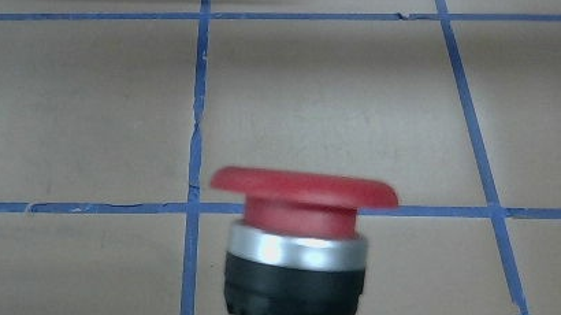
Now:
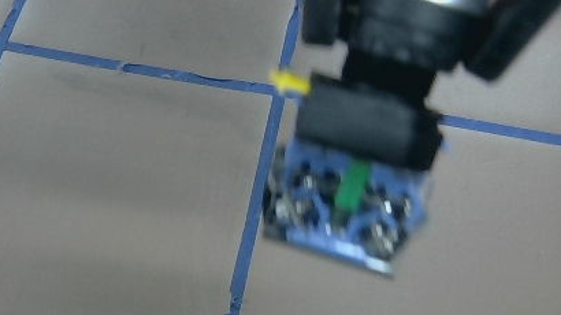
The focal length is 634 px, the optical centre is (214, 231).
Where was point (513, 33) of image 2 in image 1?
moved
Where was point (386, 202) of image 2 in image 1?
moved
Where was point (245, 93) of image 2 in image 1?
[159, 215]
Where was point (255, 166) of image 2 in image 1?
[179, 287]
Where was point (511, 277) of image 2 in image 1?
out of view
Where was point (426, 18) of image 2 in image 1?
moved
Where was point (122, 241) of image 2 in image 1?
out of view
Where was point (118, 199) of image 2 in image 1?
out of view
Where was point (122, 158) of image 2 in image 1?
[40, 302]
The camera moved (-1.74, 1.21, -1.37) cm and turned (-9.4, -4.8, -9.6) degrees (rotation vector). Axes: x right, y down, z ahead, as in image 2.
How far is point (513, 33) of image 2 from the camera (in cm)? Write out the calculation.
In image 1: it moved, so can't triangulate
Depth ~ 21.1 cm
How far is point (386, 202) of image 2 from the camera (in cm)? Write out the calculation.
In image 1: it moved, so can't triangulate
Depth ~ 22.4 cm
